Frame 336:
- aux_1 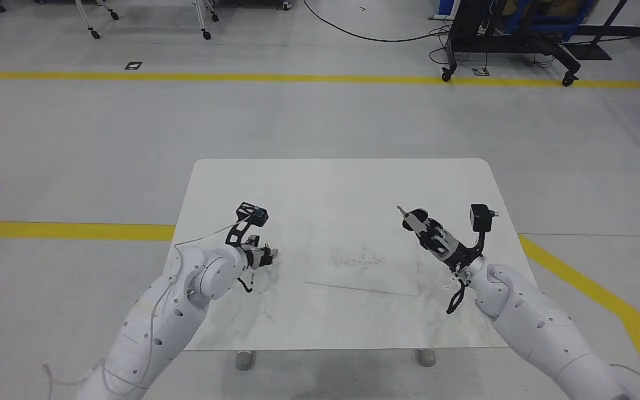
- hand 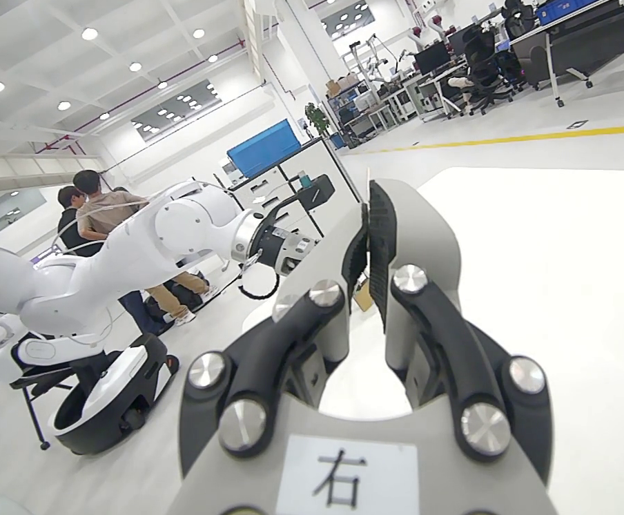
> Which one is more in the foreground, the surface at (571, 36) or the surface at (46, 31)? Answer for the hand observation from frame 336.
surface at (571, 36)
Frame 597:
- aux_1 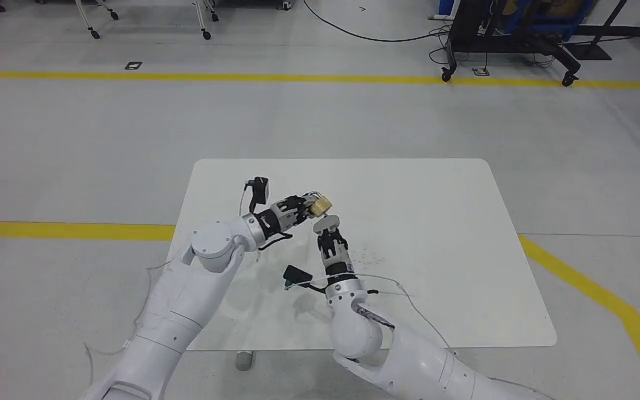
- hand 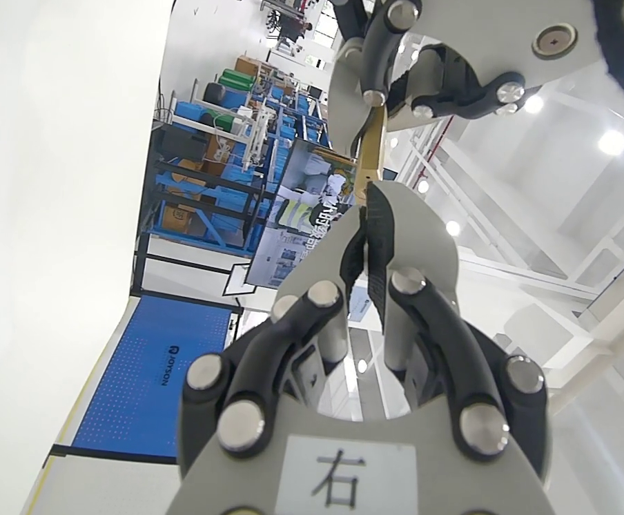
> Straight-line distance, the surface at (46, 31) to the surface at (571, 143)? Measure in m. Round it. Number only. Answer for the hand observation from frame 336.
6.2
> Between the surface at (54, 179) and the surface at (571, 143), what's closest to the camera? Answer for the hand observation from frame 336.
surface at (571, 143)
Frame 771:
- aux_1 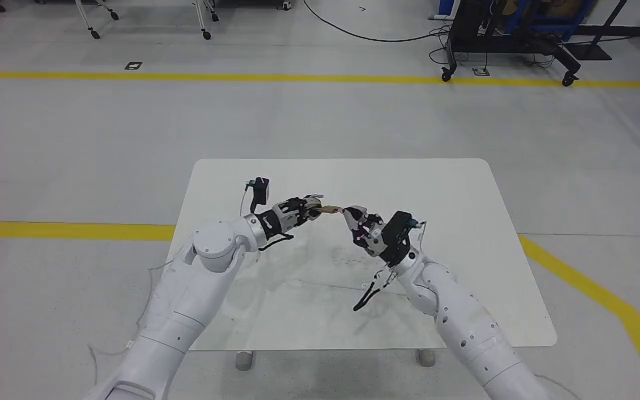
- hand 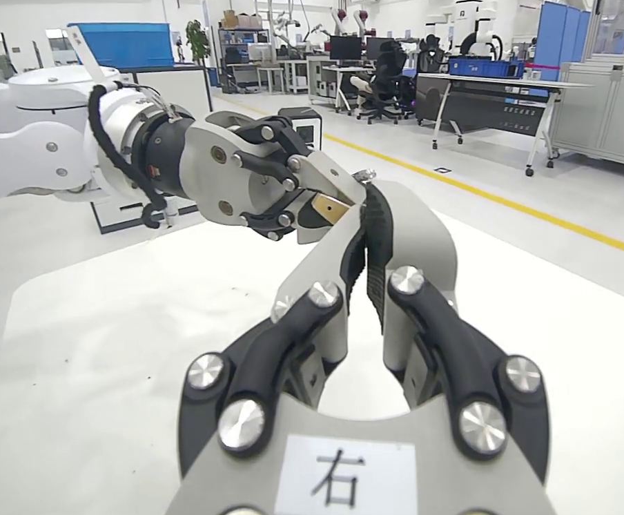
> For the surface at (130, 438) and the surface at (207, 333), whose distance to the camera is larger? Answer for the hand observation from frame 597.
surface at (207, 333)
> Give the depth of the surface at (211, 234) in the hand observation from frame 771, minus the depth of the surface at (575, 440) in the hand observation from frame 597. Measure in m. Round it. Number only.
-2.4
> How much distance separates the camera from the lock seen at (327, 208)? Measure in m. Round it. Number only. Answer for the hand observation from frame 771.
0.2
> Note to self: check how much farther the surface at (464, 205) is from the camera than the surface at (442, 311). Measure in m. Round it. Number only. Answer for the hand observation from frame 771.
2.1
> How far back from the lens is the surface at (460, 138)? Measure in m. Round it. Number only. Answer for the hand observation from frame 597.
4.5
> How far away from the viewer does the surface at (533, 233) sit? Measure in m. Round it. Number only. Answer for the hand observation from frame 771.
1.8
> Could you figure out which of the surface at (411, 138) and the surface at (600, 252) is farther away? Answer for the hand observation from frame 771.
surface at (411, 138)
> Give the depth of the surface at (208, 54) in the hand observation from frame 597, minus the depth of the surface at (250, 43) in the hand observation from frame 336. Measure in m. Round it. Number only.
-2.6
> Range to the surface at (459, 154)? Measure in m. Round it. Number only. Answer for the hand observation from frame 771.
3.1
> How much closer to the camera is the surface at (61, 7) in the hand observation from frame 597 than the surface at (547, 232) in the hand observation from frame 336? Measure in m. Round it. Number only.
0.2
